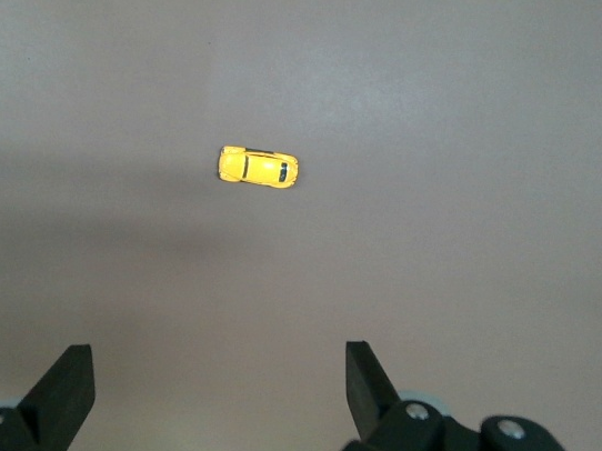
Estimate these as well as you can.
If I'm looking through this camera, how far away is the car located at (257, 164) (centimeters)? approx. 55.1 centimeters
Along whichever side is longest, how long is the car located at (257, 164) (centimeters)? approx. 10.6 centimeters
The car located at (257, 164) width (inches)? approx. 1.6 inches
